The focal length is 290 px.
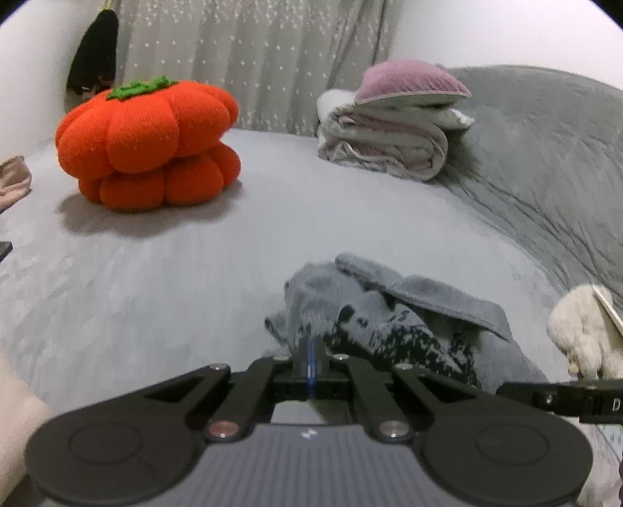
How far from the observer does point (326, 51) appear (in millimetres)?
1881

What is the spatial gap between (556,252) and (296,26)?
233.6 cm

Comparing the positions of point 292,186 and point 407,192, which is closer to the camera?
point 292,186

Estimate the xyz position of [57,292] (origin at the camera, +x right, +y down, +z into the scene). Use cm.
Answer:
(-29.6, 2.0, 24.9)

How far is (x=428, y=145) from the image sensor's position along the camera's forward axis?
0.947m

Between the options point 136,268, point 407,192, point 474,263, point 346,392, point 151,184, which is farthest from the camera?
point 407,192

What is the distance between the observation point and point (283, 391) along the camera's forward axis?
0.322 feet

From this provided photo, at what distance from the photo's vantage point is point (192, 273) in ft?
1.097

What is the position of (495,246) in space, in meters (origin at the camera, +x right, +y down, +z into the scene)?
(0.444, -0.069, 0.602)

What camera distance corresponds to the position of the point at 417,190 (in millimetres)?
869

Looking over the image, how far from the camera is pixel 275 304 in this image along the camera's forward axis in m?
0.319

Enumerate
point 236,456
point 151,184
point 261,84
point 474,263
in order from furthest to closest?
point 261,84, point 474,263, point 151,184, point 236,456

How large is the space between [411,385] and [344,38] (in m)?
2.674

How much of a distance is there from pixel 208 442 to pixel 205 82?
96.51 inches

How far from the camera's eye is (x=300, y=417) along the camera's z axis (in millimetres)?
212

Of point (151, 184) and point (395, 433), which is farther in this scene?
point (151, 184)

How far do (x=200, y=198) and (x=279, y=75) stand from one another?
6.688ft

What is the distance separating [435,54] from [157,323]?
2.048 meters

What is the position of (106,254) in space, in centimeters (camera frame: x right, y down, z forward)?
(-27.1, -2.7, 32.5)

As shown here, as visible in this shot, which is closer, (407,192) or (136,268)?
(136,268)

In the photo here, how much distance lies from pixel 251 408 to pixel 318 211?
0.519 m

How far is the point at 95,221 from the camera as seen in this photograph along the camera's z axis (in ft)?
1.267

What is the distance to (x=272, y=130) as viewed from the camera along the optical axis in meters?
2.180
